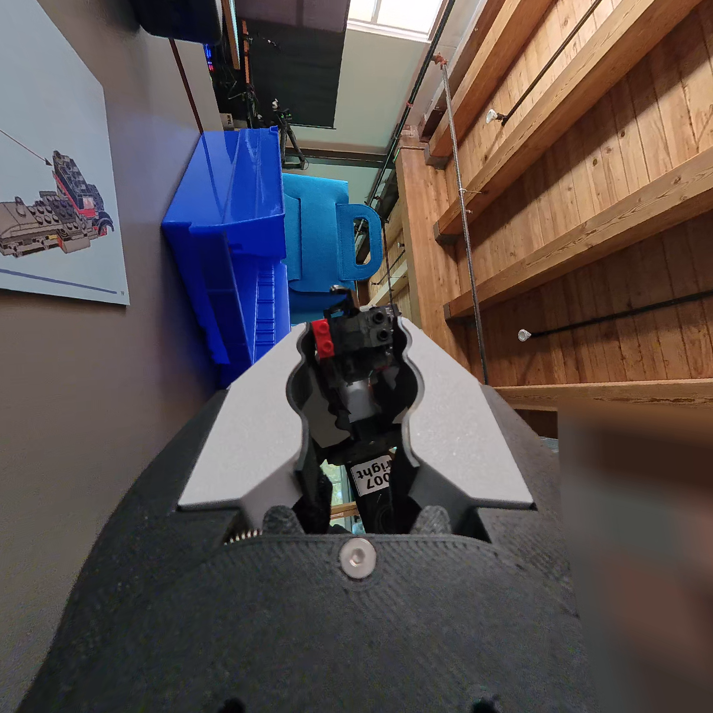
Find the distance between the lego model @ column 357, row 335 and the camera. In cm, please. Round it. approx. 13cm
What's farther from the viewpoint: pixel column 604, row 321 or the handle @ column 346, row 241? pixel column 604, row 321
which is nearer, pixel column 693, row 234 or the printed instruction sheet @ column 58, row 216 the printed instruction sheet @ column 58, row 216
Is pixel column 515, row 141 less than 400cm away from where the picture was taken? yes
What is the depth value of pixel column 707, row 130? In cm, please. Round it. approx. 181cm
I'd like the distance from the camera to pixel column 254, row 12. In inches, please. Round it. approx. 118in
